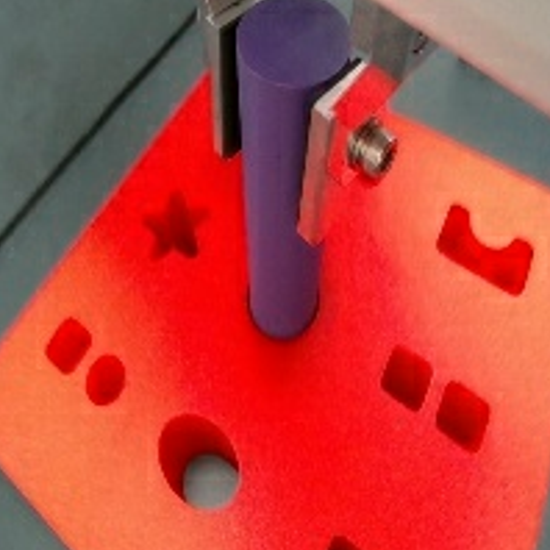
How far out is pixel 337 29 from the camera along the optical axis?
12.1 cm

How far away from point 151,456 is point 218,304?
0.06 meters

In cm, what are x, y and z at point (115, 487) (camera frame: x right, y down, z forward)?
(-6.6, 6.6, 17.7)

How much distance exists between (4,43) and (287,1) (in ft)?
0.82

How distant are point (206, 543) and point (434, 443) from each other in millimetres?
97

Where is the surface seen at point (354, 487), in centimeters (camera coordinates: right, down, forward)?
(3.2, 6.4, 17.7)

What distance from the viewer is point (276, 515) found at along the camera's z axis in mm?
173

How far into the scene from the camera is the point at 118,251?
0.733 feet

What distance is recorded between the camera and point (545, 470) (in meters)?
0.18

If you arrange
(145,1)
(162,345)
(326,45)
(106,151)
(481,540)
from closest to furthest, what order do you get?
(326,45) < (481,540) < (162,345) < (106,151) < (145,1)

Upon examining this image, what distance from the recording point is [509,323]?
205 millimetres

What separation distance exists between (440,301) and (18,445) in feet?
0.65

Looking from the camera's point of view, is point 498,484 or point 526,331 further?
point 526,331

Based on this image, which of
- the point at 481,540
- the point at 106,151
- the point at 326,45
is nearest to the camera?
the point at 326,45

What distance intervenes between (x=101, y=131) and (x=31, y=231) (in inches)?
3.07

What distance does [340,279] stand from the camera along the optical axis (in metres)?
0.21

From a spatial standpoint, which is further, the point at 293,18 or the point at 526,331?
the point at 526,331

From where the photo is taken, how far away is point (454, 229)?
0.790ft

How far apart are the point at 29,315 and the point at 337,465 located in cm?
15.6

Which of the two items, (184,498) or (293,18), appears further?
(184,498)

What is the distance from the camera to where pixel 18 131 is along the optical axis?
289mm

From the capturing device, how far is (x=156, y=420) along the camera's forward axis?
0.19 metres

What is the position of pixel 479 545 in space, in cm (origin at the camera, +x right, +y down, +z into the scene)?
(7.7, 7.7, 16.9)
